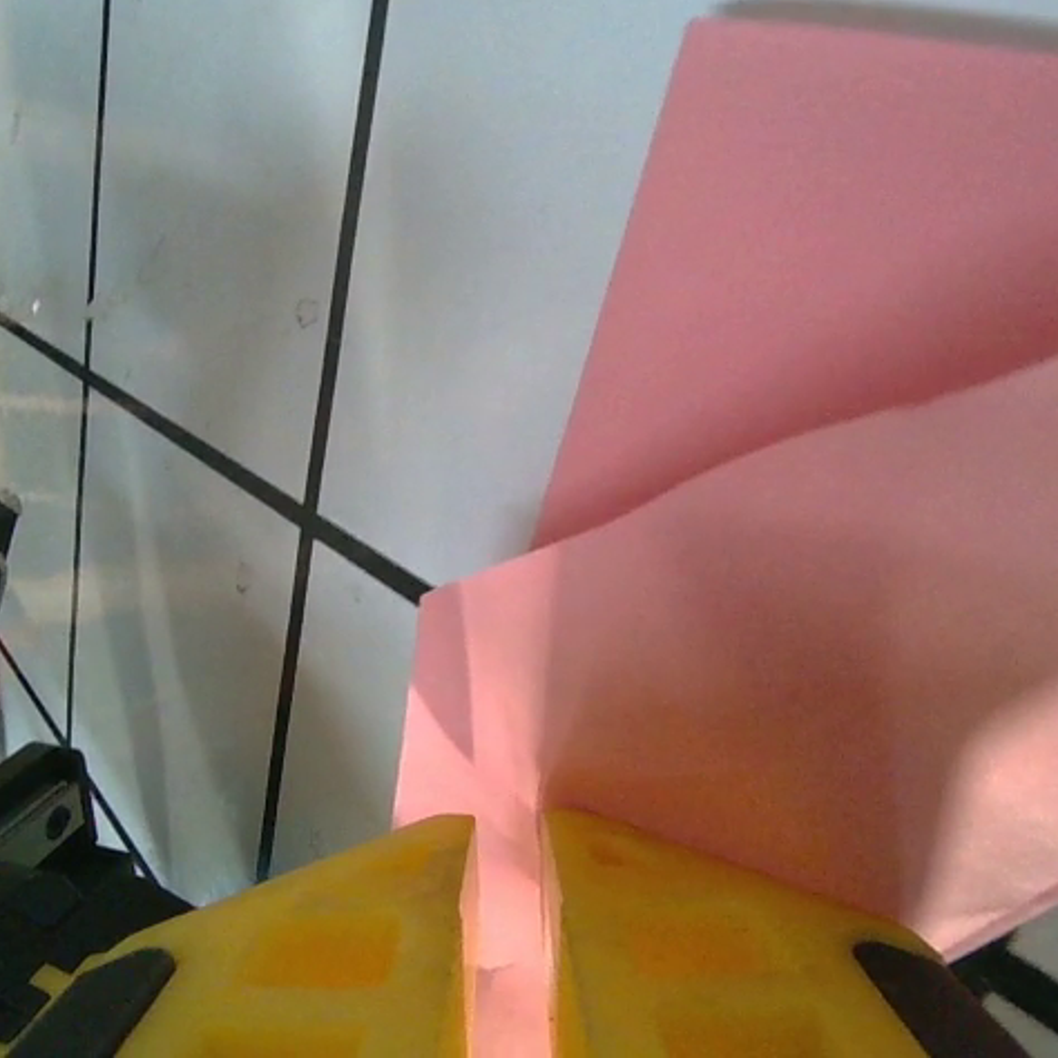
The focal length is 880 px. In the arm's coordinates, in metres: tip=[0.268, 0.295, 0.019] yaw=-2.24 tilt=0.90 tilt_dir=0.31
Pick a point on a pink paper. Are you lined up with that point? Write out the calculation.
Pink paper: pixel (880, 657)
Where the gripper would land if lowered straight down: (543, 844)
Error right in the image ~ 0.037 m
Error up in the image ~ 0.024 m
Image right, in the arm's axes = (cos(yaw), sin(yaw)) = (cos(-2.24), sin(-2.24)) = (-0.620, -0.784)
Image up, in the arm's axes = (-sin(yaw), cos(yaw)) = (0.784, -0.620)
Move = error right * image right + error up * image up = 0.037 * (-0.620, -0.784) + 0.024 * (0.784, -0.620) = (-0.004, -0.044) m
New position = tip + move = (0.268, 0.295) + (-0.004, -0.044) = (0.264, 0.251) m
Distance to move = sqrt((-0.004)**2 + (-0.044)**2) = 0.044 m
Lined up (within 0.02 m)? 0.044 >= 0.02, so no
